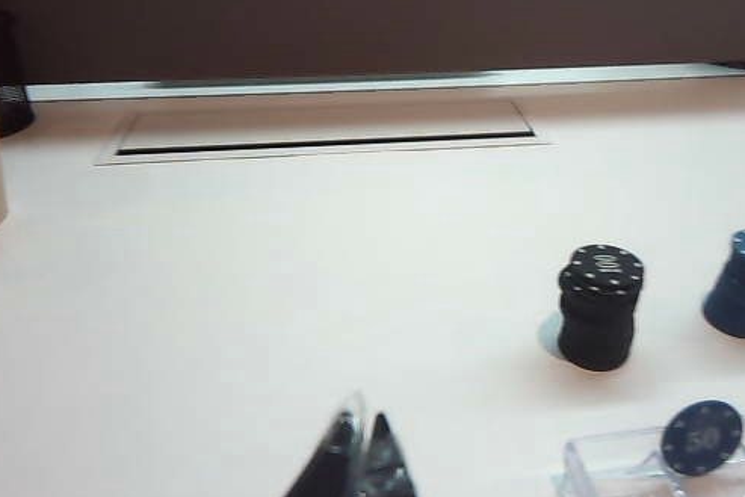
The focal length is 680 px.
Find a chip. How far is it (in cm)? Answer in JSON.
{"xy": [701, 437], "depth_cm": 29.7}
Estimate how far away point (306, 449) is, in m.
0.318
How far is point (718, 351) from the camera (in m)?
0.381
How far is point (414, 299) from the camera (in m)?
0.417
